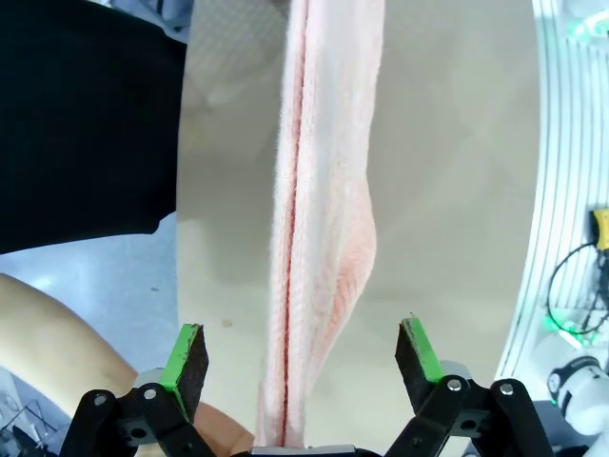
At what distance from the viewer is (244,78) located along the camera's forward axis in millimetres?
523

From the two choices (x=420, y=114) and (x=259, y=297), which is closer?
(x=420, y=114)

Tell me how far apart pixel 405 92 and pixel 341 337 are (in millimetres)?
407

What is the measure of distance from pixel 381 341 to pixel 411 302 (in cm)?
8.5

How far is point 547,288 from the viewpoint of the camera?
0.605 metres

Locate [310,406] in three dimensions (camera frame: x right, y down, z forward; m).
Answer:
(0.014, 0.325, 0.600)

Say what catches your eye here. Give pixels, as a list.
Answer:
- towel (319, 239)

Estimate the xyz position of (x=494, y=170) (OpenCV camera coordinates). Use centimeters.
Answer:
(29.2, -9.7, 46.7)

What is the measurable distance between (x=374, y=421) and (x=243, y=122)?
587 millimetres

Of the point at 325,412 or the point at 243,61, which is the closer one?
the point at 243,61

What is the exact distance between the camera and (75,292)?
184.1 cm

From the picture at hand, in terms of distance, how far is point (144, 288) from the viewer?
1.702 m

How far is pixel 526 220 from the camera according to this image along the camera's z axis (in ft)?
1.531

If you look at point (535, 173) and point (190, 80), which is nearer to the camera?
point (535, 173)

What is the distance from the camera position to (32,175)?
32.5 cm

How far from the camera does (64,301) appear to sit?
1.883 m

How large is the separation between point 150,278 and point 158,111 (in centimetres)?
136.3

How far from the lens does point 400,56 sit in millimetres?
467
